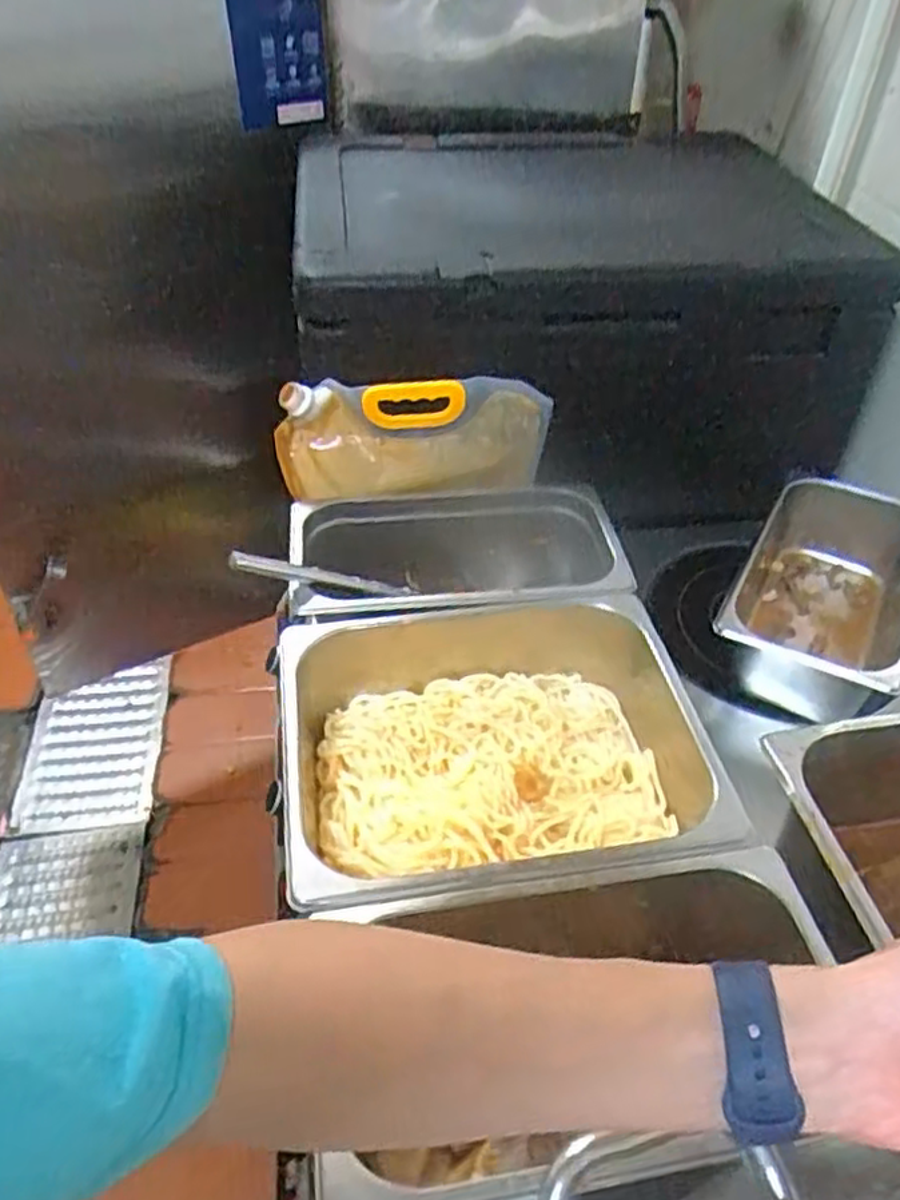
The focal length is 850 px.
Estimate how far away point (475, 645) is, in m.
0.634
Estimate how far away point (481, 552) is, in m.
0.810
